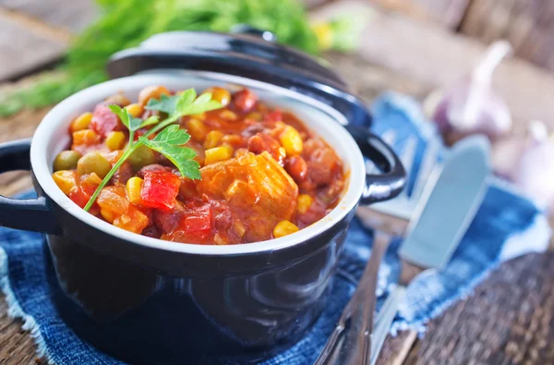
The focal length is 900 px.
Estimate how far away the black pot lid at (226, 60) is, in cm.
34.3
